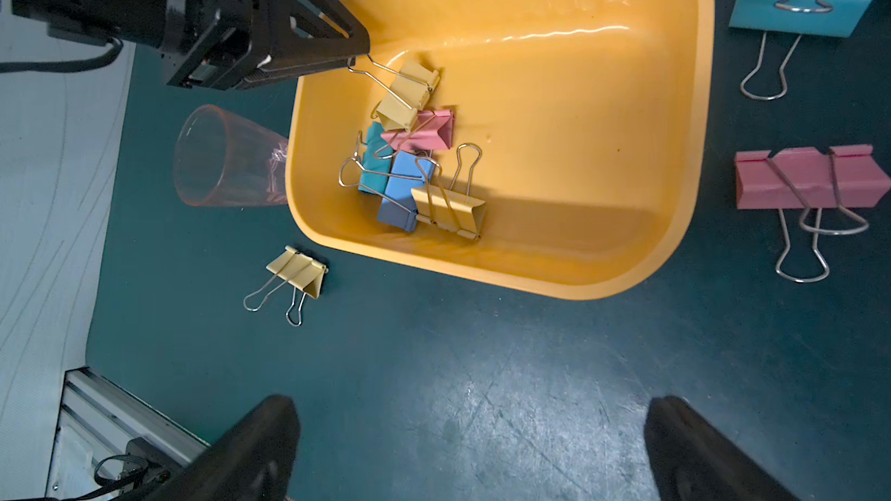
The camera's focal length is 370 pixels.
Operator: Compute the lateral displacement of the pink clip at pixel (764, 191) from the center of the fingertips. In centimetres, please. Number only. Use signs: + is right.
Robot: 14.1
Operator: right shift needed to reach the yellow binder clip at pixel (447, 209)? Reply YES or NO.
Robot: NO
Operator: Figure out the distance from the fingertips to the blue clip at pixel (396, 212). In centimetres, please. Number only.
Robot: 18.9
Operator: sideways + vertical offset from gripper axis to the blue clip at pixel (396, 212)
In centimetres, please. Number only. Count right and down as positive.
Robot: [-5.1, 3.4]
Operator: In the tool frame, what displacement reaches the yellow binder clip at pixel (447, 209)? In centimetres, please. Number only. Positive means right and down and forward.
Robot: [-1.2, 2.2, 15.9]
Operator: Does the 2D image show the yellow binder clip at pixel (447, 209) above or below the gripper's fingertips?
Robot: above
